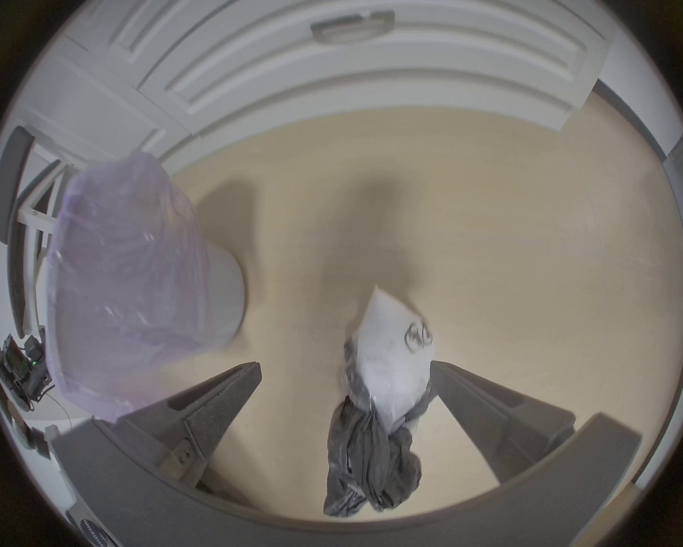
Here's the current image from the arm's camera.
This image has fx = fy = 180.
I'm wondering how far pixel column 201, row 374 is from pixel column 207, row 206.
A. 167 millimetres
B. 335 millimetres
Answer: B
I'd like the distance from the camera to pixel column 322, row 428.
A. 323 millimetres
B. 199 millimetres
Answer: B
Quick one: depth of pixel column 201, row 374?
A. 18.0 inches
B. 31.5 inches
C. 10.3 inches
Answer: C
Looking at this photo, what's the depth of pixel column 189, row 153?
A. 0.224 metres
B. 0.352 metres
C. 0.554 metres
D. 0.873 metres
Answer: B
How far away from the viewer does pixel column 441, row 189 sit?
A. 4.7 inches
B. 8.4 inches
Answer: B
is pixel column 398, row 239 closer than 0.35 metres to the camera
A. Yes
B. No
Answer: A
